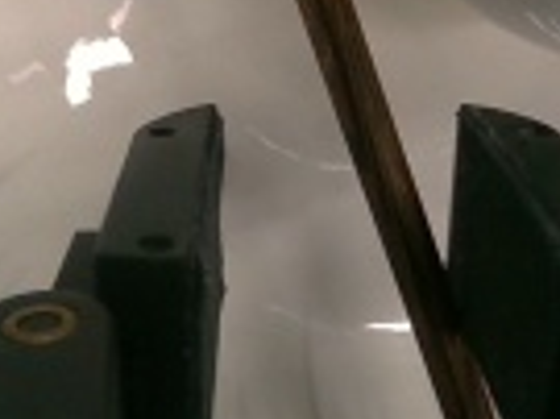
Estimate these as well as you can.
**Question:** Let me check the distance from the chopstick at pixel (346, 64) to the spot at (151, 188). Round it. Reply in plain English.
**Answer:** 2 centimeters

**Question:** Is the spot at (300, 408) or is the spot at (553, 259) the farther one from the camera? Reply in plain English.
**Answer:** I think the spot at (300, 408).

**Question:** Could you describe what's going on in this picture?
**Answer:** Two dark gripper fingers reach in from the left and right, with a long, thin brown stick slanting down between them. Behind them is a shiny, pale grey surface with a few bright reflections.

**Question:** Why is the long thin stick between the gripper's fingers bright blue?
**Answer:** It isn't blue; it's brown.

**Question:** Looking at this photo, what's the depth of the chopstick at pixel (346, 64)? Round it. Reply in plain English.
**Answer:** The depth is 9 centimeters.

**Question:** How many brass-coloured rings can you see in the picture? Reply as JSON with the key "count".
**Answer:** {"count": 1}

